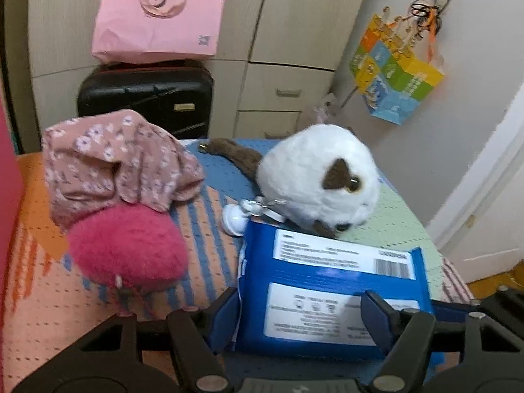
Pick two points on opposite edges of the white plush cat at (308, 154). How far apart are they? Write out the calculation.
Real span ≈ 6.2 cm
Endpoints: (271, 199), (333, 125)
Span in pixels = √((333 - 271)² + (199 - 125)²) = 97 px
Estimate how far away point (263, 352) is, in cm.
14.1
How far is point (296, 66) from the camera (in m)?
0.94
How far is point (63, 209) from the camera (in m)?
0.11
